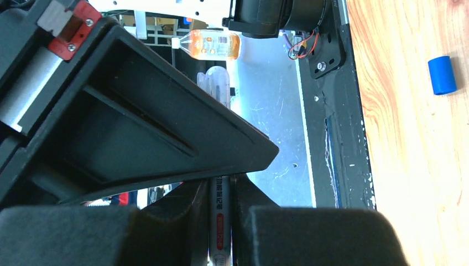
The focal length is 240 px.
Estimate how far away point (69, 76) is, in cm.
7.7
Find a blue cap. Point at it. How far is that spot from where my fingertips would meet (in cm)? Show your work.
Where the fingertips would meet: at (222, 162), depth ≈ 14.9 cm
Blue cap: at (442, 74), depth ≈ 20.4 cm
Forward = object depth - fingertip depth = 20.4 - 14.9 = 5.5 cm
Right of the fingertips ≈ 18.7 cm
Down from the fingertips ≈ -6.9 cm
Total distance = √(forward² + right² + down²) = √(5.5² + 18.7² + (-6.9)²) = 20.7 cm
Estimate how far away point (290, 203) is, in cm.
47.7
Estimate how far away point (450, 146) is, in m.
0.210
